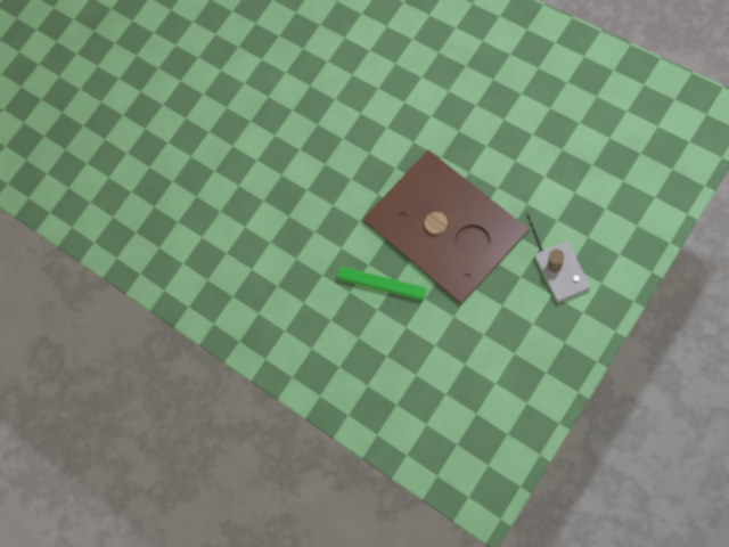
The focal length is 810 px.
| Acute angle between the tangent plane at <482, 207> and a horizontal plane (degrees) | 0 |
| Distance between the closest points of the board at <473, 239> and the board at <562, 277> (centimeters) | 2.9 |
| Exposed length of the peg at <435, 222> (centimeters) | 0.9 |
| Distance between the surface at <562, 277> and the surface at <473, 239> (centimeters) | 12.7 |
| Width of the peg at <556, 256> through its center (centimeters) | 1.9 |
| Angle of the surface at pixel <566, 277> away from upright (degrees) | 90 |
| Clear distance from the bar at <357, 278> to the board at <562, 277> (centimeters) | 14.8 |
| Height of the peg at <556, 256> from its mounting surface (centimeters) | 4.0 |
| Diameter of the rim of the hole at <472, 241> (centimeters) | 4.7 |
